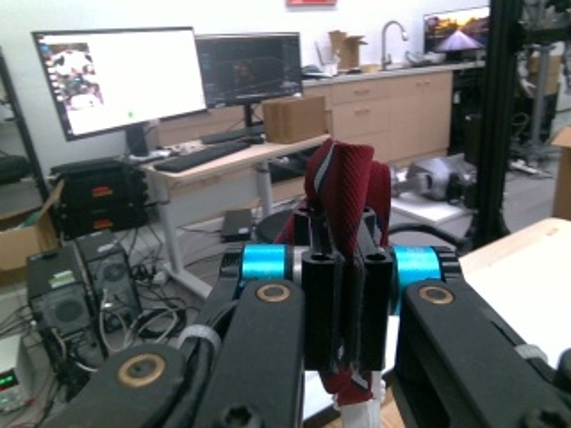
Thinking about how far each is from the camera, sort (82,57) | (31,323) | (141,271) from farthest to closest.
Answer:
1. (141,271)
2. (31,323)
3. (82,57)

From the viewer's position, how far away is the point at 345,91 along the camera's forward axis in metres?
2.958

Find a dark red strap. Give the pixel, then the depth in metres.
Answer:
[343, 191], 0.092 metres

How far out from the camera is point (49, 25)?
240.6cm

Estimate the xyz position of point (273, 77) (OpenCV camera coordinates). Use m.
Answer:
(-0.056, -0.677, 1.921)

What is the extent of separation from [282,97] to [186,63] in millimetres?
525

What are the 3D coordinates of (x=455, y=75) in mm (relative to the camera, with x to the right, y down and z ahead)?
(1530, -1241, 3429)

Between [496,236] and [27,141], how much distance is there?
2596 millimetres

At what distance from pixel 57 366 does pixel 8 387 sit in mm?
145

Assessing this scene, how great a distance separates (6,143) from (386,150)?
2.772m

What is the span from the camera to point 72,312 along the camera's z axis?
132.2 centimetres

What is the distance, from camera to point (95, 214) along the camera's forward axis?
256.3cm

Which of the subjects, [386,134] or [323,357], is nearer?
[323,357]

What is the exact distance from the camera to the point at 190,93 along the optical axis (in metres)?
1.683

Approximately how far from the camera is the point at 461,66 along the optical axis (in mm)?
3398

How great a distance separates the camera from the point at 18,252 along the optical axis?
201.7 centimetres

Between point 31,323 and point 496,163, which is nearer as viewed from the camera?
point 496,163

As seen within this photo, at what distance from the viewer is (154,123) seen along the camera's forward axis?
162.0 centimetres
